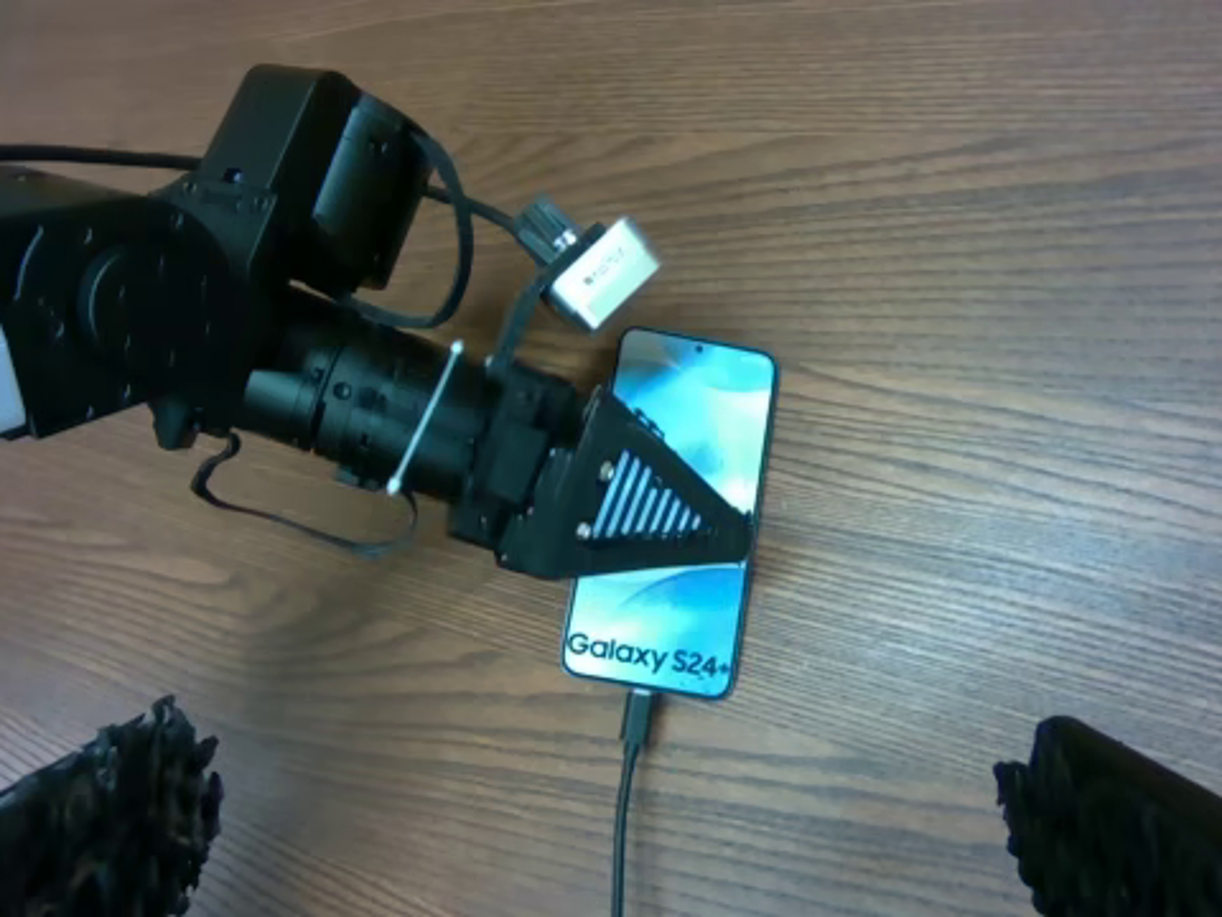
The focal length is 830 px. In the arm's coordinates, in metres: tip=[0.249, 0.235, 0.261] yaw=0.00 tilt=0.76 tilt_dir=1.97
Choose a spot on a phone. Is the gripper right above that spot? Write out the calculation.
Phone: at (655, 620)
Where the gripper would land: (856, 699)
Gap right in the image ≈ -0.080 m
Gap up in the image ≈ 0.032 m
Image right, in the arm's axes = (cos(yaw), sin(yaw)) = (cos(0.00), sin(0.00)) = (1.000, 0.000)
Image up, in the arm's axes = (-sin(yaw), cos(yaw)) = (0.000, 1.000)
Move = gap right × image right + gap up × image up = -0.080 × (1.000, 0.000) + 0.032 × (0.000, 1.000) = (-0.080, 0.032) m
New position = tip + move = (0.249, 0.235) + (-0.080, 0.032) = (0.169, 0.267) m
Distance to move = √((-0.080)² + 0.032²) = 0.086 m
Lined up (within 0.02 m)? 0.086 ≥ 0.02, so no
